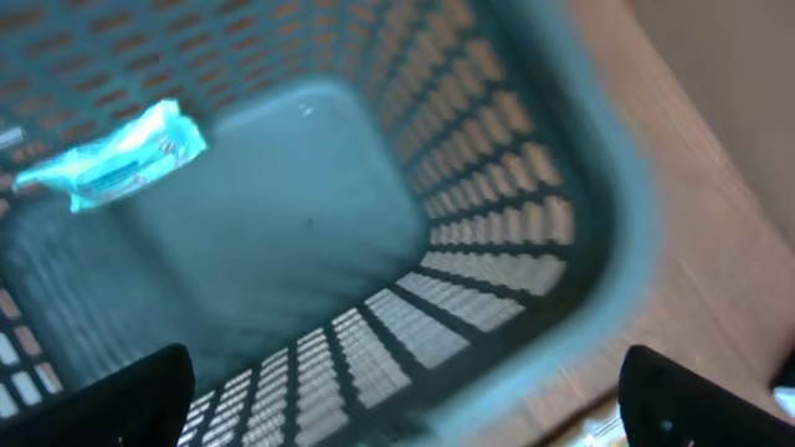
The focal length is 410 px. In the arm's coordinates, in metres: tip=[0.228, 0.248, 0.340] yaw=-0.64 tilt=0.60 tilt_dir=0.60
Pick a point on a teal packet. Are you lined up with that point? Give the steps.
Teal packet: at (112, 157)
Going straight down, the gripper lands at: (327, 291)
Gap right in the image ≈ -0.179 m
Gap up in the image ≈ 0.110 m
Image right, in the arm's axes = (cos(yaw), sin(yaw)) = (cos(-0.64), sin(-0.64)) = (0.802, -0.597)
Image up, in the arm's axes = (-sin(yaw), cos(yaw)) = (0.597, 0.802)
Move = gap right × image right + gap up × image up = -0.179 × (0.802, -0.597) + 0.110 × (0.597, 0.802) = (-0.078, 0.195) m
New position = tip + move = (0.228, 0.248) + (-0.078, 0.195) = (0.150, 0.443) m
Length of the move = √((-0.078)² + 0.195²) = 0.210 m
Lined up (within 0.02 m)? 0.210 ≥ 0.02, so no
